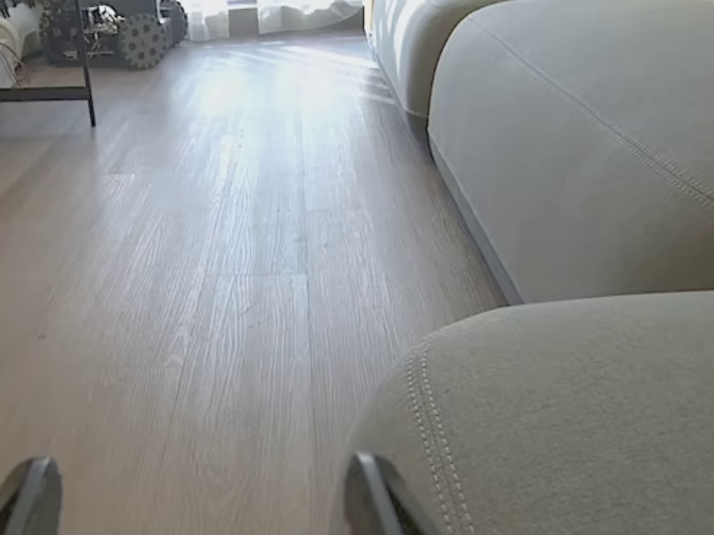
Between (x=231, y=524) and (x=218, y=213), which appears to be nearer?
(x=231, y=524)

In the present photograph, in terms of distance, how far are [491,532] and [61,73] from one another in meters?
3.250

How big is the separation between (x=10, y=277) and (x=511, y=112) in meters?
0.895

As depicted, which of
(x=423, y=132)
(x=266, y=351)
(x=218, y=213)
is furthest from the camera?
(x=423, y=132)

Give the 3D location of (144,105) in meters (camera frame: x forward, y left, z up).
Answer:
(2.516, 0.738, 0.569)

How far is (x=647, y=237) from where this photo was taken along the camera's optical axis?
0.682m

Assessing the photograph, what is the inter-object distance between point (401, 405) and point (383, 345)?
677mm

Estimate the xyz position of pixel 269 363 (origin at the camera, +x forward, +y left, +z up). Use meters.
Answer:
(1.026, 0.124, -0.137)

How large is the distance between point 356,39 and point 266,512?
119.71 inches

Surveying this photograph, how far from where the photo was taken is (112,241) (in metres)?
1.433

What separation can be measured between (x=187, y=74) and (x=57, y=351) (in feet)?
7.016

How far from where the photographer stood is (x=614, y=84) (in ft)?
2.990

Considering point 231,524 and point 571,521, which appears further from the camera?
point 231,524

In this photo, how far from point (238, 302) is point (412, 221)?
17.87 inches

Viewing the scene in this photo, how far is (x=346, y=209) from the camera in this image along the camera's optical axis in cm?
157.3

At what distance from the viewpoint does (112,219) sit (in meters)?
1.542

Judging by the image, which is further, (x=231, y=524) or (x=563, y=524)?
(x=231, y=524)

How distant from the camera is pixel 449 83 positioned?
1.502 meters

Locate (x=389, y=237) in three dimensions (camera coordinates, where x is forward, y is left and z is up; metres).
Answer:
(1.439, -0.056, 0.054)

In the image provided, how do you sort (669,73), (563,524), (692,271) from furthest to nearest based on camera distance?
1. (669,73)
2. (692,271)
3. (563,524)

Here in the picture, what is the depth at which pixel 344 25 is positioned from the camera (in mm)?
3815

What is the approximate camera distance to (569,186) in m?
0.850

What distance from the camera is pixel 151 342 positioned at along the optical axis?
107.2 centimetres
